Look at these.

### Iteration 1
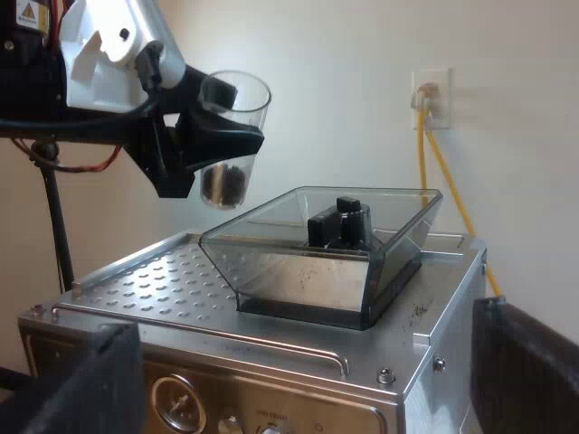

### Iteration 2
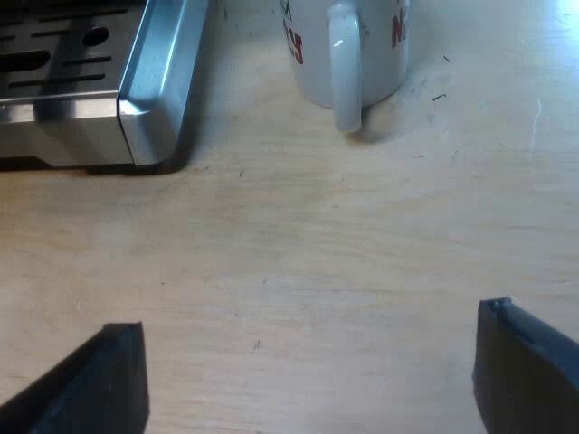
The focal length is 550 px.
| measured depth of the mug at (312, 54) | 13 inches |
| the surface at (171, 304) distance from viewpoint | 12 inches |
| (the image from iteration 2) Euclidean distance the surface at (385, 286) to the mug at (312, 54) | 6 inches |
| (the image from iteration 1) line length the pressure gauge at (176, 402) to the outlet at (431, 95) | 36 inches |
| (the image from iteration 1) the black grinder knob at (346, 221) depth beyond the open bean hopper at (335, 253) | 3 inches |
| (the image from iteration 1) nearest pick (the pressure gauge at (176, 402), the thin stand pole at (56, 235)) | The pressure gauge |
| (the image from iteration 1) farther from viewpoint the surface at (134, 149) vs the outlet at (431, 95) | The outlet at (431, 95) |
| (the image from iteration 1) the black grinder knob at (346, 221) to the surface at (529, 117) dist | 30 inches |
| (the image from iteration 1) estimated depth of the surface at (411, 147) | 45 inches |
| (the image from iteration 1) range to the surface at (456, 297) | 15 inches |
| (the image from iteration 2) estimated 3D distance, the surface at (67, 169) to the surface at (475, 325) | 11 inches |
